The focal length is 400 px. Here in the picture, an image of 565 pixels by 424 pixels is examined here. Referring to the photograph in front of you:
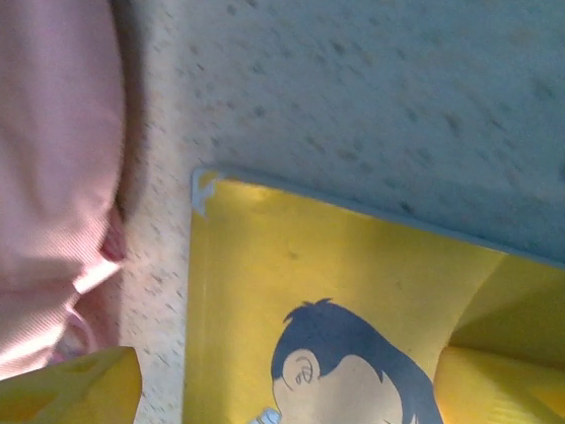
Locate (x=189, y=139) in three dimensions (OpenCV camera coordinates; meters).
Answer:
(-0.033, -0.026, 0.142)

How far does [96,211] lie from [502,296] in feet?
0.438

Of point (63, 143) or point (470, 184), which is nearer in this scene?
point (470, 184)

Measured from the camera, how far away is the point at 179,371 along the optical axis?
0.562 feet

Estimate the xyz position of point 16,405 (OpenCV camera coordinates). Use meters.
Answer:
(-0.048, 0.035, 0.070)

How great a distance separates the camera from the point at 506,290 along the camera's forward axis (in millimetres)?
87

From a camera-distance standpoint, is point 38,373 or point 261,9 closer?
point 38,373

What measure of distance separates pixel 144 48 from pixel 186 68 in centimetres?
2.3

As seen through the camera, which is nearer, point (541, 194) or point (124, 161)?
point (541, 194)

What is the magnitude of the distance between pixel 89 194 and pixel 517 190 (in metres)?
0.132

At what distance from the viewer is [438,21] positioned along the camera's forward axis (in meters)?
0.089

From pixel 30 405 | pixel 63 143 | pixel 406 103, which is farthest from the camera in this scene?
pixel 63 143

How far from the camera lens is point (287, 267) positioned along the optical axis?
120 mm

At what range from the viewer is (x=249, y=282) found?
130mm

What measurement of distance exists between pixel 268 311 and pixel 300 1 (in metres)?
0.091

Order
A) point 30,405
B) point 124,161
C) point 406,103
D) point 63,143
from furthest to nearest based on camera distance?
1. point 124,161
2. point 63,143
3. point 406,103
4. point 30,405

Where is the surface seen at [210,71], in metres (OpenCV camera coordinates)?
(-0.024, -0.046, 0.131)

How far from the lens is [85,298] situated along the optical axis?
19.0 cm

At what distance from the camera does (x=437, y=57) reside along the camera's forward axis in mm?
90

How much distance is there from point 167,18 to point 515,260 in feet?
0.426

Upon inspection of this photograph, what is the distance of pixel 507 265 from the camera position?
0.086m

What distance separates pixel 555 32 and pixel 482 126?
2.1 centimetres

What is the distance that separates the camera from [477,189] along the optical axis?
9.0 cm
